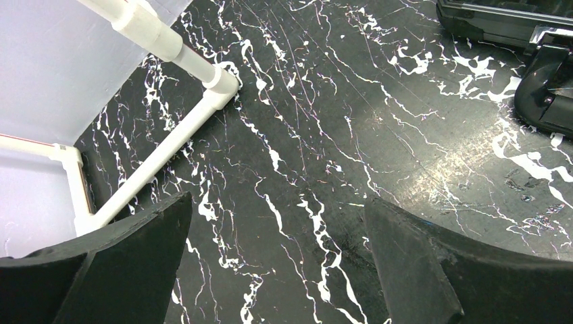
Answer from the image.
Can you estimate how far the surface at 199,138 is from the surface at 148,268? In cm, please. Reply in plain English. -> The distance is about 35.7 centimetres.
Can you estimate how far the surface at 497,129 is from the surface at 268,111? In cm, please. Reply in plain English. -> The distance is about 24.9 centimetres.
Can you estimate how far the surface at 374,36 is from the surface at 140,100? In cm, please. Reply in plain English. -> The distance is about 42.4 centimetres.
